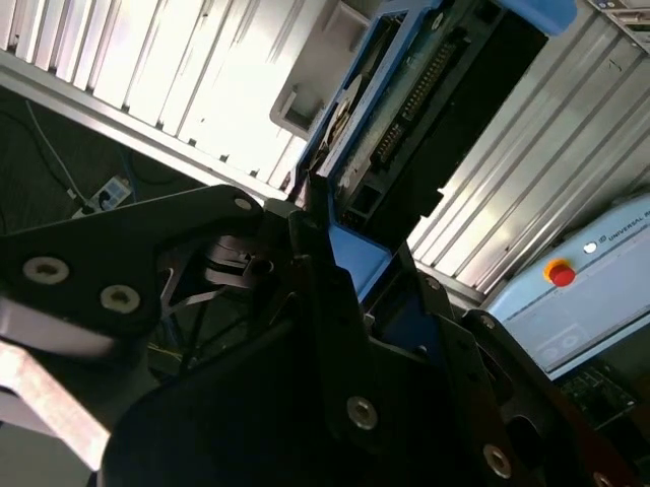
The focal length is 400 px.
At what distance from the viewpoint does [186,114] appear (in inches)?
17.98

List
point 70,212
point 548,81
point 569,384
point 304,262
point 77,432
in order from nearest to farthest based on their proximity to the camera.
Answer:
point 77,432, point 304,262, point 548,81, point 70,212, point 569,384

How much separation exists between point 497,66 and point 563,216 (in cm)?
51.9

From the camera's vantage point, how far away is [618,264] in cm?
54.3

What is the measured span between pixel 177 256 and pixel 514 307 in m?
0.564

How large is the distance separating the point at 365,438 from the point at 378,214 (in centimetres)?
7.7

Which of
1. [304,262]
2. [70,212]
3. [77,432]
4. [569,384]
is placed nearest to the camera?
[77,432]

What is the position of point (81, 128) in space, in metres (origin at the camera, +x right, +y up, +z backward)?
(-0.758, 0.352, -1.248)

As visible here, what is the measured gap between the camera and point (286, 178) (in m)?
0.500

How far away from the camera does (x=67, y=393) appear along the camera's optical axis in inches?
2.47

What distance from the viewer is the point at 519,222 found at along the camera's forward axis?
54.5 cm

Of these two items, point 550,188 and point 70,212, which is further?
point 70,212

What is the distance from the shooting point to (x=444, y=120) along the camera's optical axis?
0.375 feet

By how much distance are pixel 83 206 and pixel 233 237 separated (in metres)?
1.477

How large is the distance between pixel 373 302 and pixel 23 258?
0.093 meters

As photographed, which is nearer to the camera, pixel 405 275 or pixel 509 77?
pixel 509 77

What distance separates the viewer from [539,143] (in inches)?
19.40

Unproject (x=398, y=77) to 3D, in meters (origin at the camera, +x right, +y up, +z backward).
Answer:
(0.025, 0.055, -0.134)

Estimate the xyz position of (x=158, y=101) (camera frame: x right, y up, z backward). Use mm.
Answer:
(-184, 155, -447)

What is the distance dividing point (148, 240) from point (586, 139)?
562 millimetres

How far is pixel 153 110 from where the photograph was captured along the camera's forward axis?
0.451 meters

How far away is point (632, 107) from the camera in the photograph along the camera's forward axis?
0.478 metres

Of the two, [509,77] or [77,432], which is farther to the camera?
[509,77]
